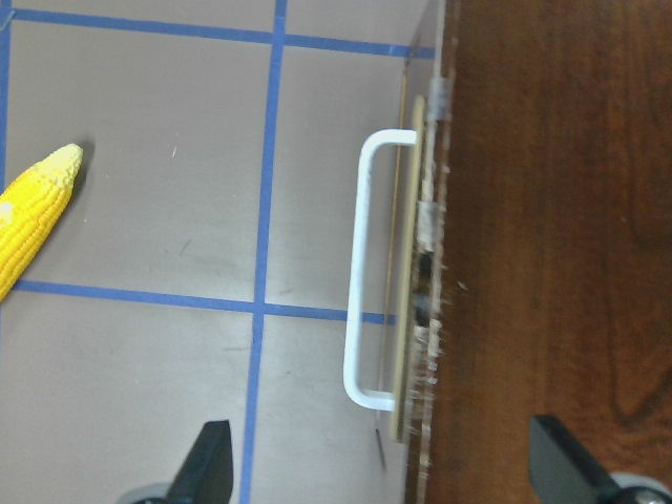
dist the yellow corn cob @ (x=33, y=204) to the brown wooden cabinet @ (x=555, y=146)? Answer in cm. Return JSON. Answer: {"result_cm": 39.3}
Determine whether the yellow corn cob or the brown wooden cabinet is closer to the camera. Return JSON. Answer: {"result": "brown wooden cabinet"}
